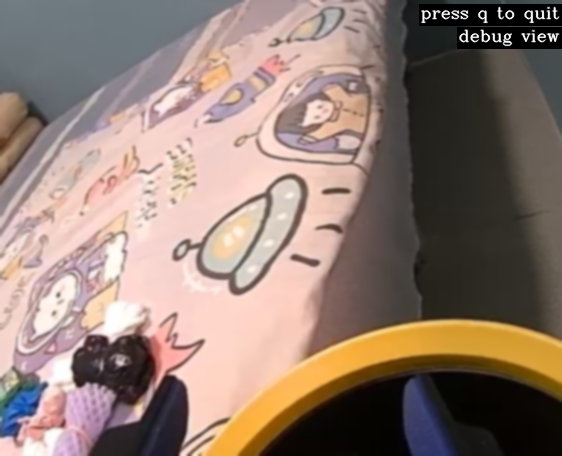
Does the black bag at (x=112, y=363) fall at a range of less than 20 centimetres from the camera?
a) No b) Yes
a) No
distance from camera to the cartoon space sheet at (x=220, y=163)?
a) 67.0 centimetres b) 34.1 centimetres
a) 67.0 centimetres
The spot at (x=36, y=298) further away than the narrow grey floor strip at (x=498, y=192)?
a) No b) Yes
a) No
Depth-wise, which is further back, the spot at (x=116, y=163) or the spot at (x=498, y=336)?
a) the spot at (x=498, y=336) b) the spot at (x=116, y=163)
b) the spot at (x=116, y=163)
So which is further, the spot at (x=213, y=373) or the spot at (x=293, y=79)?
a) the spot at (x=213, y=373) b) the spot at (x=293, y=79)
b) the spot at (x=293, y=79)
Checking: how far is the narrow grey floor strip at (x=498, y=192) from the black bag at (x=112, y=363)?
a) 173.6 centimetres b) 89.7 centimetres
b) 89.7 centimetres
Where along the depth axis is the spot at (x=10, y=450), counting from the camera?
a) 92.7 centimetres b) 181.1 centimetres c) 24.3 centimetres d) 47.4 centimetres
d) 47.4 centimetres
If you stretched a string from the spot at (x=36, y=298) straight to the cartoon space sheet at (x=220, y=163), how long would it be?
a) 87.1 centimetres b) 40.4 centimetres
b) 40.4 centimetres
